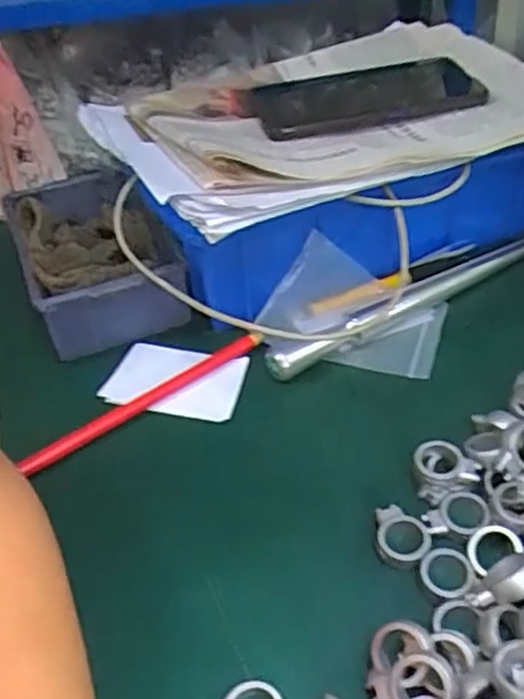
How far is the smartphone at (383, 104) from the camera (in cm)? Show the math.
Opposite edges: (256, 117), (479, 80)
Physical span across the line of sight ~ 16.3 cm
Span in pixels = sqrt((479 - 256)**2 + (117 - 80)**2) = 226 px
Focal length ~ 690 px
Distance from the camera = focal length * physical span / span in pixels = 690 * 16.3 / 226 = 49.8 cm
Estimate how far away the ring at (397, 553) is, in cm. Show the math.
Opposite edges: (397, 506), (397, 566)
Physical span across the line of sight ~ 3.0 cm
Span in pixels = 566 - 506 = 60 px
Distance from the camera = focal length * physical span / span in pixels = 690 * 3.0 / 60 = 34.5 cm
